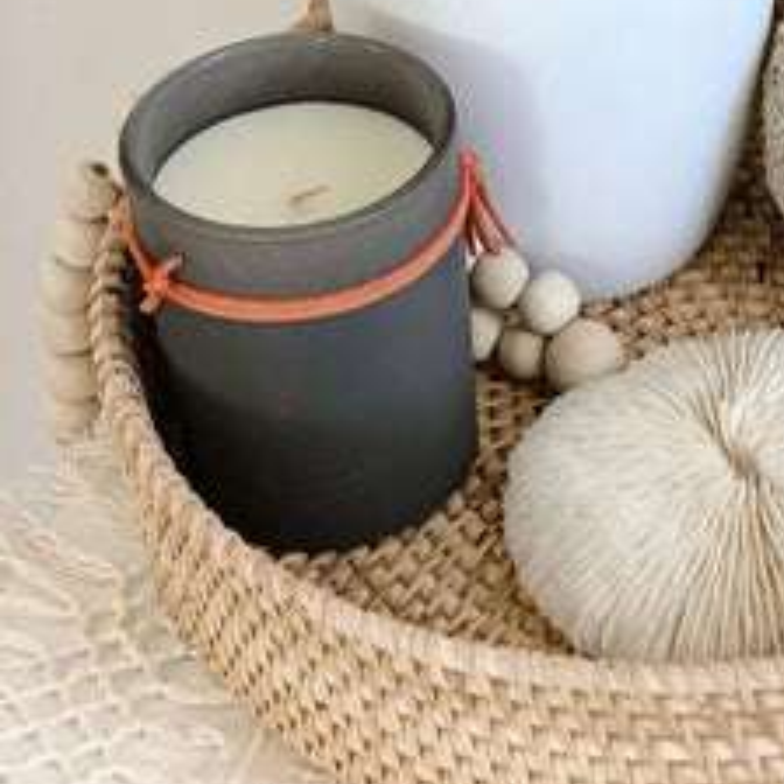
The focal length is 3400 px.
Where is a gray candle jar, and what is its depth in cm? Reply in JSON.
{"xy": [334, 372], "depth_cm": 104.8}
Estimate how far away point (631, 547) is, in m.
1.046
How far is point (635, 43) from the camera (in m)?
1.135
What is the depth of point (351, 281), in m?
1.033
